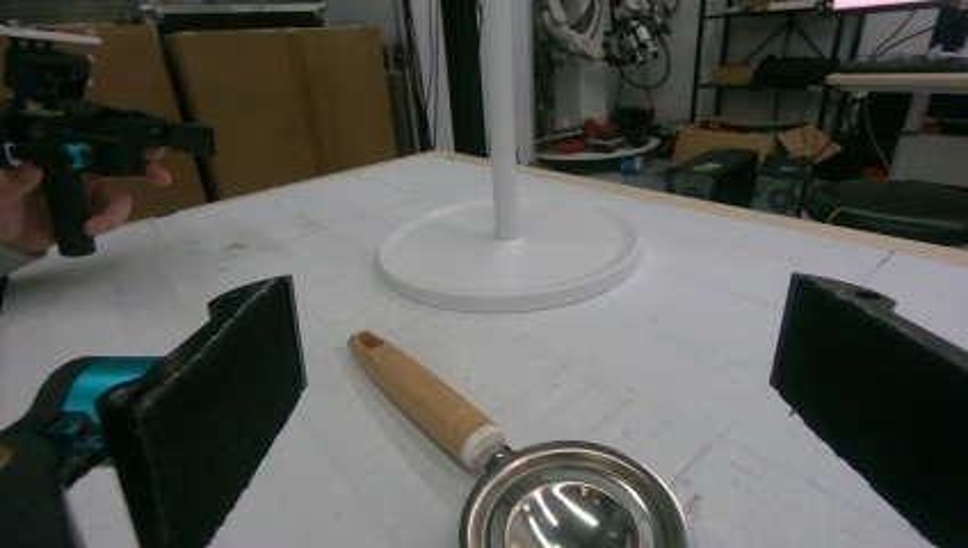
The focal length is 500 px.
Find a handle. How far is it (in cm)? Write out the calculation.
Pixel: (457, 428)
Edge pixels: (407, 414), (438, 380)
Apparent size = √((438 - 407)² + (414 - 380)²) = 46 px
Actual size ≈ 2.0 cm
Depth = focal length × actual size / apparent size = 500 × 2.0 / 46 = 21.7 cm
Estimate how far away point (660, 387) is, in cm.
23.9
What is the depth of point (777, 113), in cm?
284.6
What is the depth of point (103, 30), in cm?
155.5
